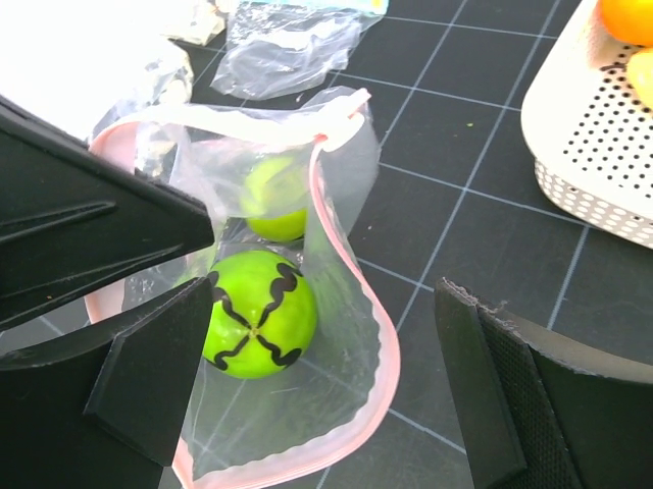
The white basket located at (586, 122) sideways from the fingers: how far? I need it in cm.
Right by 24.8 cm
How much more forward travel do the fingers need to be level with the white basket? I need it in cm.
25.1 cm
